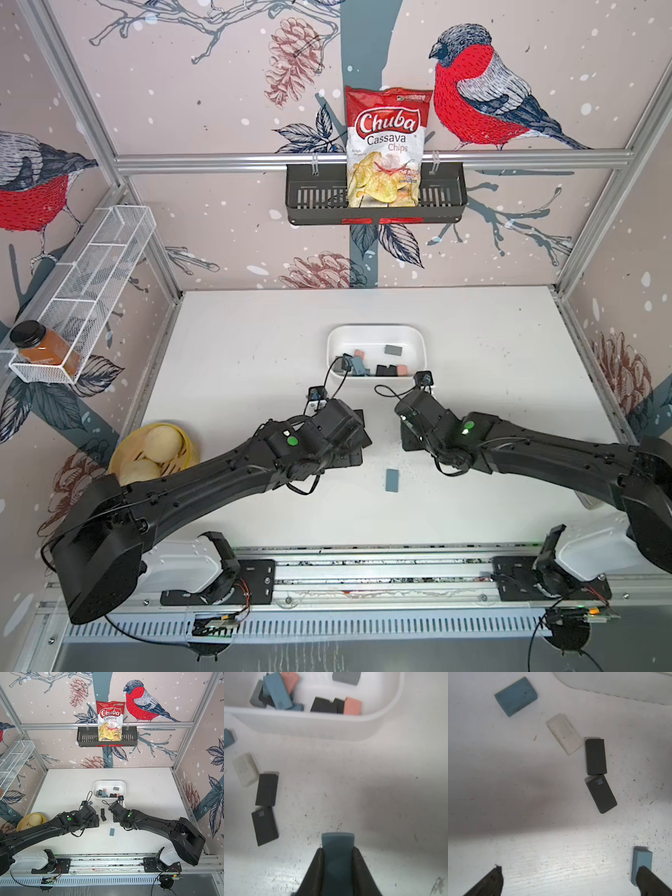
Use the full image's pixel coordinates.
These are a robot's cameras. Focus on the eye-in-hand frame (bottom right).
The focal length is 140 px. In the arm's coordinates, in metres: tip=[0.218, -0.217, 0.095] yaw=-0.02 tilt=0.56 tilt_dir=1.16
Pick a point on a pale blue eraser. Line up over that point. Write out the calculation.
Pale blue eraser: pixel (642, 857)
Where the gripper would land: (552, 839)
Gap right in the image ≈ 0.123 m
Gap up in the image ≈ -0.028 m
Image right, in the arm's axes = (cos(yaw), sin(yaw)) = (cos(-0.02), sin(-0.02)) = (1.000, -0.020)
Image up, in the arm's axes = (-sin(yaw), cos(yaw)) = (0.020, 1.000)
Move = gap right * image right + gap up * image up = 0.123 * (1.000, -0.020) + (-0.028) * (0.020, 1.000) = (0.122, -0.030) m
Goal = tip + move = (0.218, -0.217) + (0.122, -0.030) = (0.340, -0.247) m
Length of the move = sqrt(0.122^2 + (-0.030)^2) = 0.126 m
Lined up to begin with (within 0.02 m)? 0.126 >= 0.02, so no
